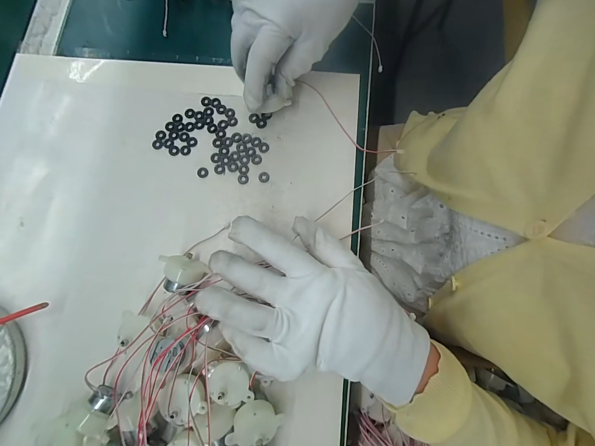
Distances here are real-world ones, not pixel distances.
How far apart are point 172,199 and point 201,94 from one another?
0.383 ft

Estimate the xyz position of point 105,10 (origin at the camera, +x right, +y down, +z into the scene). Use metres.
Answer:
(-0.217, -0.240, 0.317)

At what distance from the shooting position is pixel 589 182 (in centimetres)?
15.9

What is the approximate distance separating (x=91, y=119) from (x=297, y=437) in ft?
1.19

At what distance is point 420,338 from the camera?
210mm

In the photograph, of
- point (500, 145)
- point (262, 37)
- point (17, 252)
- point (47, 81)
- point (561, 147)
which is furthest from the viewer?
point (47, 81)

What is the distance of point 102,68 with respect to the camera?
30.3 cm

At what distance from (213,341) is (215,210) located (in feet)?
0.39

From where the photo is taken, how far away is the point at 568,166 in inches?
6.57

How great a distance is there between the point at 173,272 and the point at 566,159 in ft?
0.93

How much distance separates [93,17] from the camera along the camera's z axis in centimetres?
31.7

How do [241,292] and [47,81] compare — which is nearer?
[241,292]

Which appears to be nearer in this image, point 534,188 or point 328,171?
point 534,188

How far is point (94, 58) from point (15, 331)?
28.4 centimetres

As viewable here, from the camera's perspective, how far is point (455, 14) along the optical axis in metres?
1.02

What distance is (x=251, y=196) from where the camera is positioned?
10.82 inches

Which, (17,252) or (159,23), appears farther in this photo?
(159,23)

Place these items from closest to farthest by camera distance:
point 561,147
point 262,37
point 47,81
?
point 561,147, point 262,37, point 47,81

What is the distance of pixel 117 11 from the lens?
12.51 inches

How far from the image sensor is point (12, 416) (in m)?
0.24

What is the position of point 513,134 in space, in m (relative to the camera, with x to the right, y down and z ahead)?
(0.149, -0.061, 0.194)

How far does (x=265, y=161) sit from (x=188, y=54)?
151mm

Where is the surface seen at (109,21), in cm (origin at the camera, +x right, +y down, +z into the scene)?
(-21.1, -22.6, 31.5)
